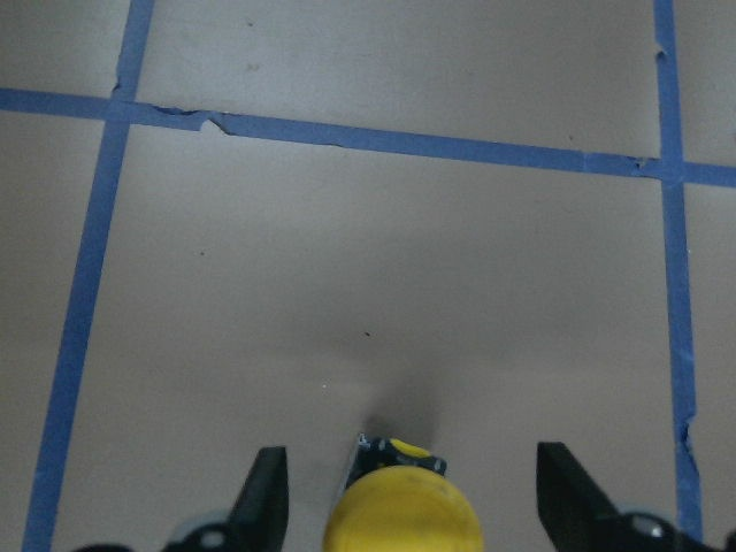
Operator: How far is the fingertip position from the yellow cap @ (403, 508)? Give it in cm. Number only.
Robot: 1.4
